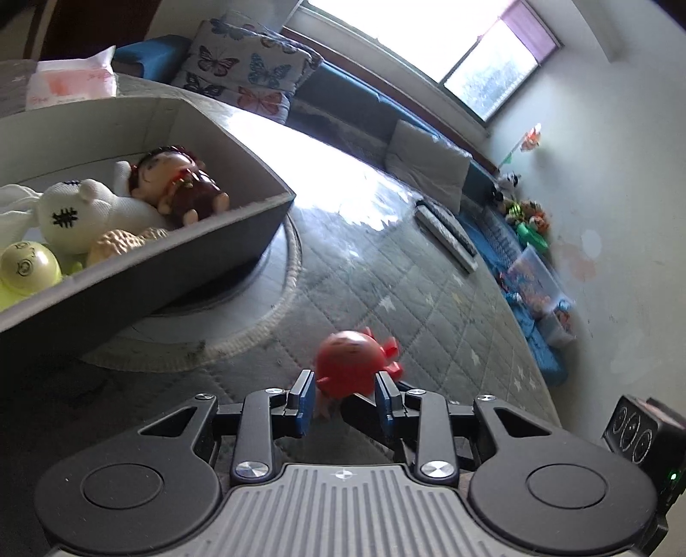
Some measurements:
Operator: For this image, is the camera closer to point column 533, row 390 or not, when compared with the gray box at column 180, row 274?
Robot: no
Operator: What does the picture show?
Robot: A robot gripper is at a small red toy on a grey quilted surface, beside a box of toys, with a blue sofa and a window behind.
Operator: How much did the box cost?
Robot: Can't tell from the photo.
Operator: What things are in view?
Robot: A gripper, a red toy, a box of small toys, a quilted cover, remote controls, a blue sofa with cushions, a window and a plastic bin.
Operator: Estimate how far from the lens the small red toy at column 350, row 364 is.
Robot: 0.198 m
